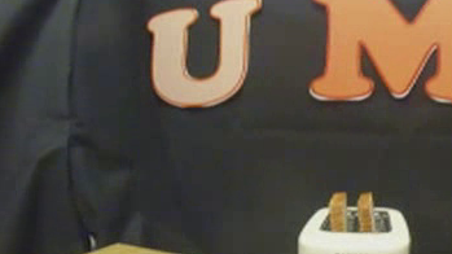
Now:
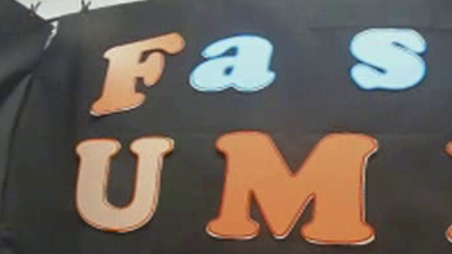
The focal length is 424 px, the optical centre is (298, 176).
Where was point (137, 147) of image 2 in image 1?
[219, 10]
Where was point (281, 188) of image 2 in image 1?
[397, 39]
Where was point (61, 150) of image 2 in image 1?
[130, 30]
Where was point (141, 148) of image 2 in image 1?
[223, 11]
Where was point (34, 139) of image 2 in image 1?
[98, 25]
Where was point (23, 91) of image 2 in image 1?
out of view
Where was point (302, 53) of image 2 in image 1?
out of view
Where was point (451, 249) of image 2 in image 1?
out of view
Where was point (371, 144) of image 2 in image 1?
out of view
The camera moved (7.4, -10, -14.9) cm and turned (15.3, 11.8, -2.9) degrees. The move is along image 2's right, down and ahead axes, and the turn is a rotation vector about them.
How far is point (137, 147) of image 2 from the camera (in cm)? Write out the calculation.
In image 1: (219, 10)
Lens distortion: too large to triangulate
Depth by eye ≈ 107.9 cm
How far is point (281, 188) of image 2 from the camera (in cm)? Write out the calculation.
In image 1: (397, 39)
Lens distortion: too large to triangulate
Depth by eye ≈ 99.8 cm
